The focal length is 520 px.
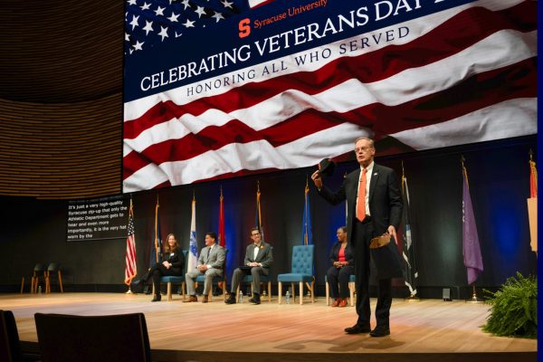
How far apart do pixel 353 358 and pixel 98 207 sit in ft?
28.0

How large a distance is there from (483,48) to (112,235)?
7321mm

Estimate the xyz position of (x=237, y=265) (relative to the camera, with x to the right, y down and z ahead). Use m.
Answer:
(-0.57, 1.41, 8.73)

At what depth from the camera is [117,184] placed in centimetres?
941

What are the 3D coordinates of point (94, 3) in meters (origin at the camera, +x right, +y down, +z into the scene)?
(-3.35, -3.37, 9.89)

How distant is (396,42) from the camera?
648 centimetres

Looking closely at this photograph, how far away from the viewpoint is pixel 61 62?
33.1ft

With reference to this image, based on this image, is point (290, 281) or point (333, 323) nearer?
point (333, 323)

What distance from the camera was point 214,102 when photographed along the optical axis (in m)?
8.02

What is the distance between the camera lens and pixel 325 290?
25.6 feet

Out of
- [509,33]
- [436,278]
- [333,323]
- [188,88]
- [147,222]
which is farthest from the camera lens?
[147,222]

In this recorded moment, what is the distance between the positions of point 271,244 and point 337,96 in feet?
9.31

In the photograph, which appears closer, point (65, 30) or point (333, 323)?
point (333, 323)

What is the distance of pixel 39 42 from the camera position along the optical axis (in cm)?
1003

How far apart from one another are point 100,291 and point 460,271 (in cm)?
672

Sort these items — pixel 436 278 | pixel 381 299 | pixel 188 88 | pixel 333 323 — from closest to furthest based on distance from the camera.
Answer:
pixel 381 299 < pixel 333 323 < pixel 436 278 < pixel 188 88

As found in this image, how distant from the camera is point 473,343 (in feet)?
9.80

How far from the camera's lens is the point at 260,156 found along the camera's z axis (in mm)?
7402

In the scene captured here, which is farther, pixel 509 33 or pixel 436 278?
pixel 436 278

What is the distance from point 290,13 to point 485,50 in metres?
2.77

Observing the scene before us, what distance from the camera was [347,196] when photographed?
348 centimetres

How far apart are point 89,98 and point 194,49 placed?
111 inches

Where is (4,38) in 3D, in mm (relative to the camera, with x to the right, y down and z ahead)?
(-5110, -2733, 10016)
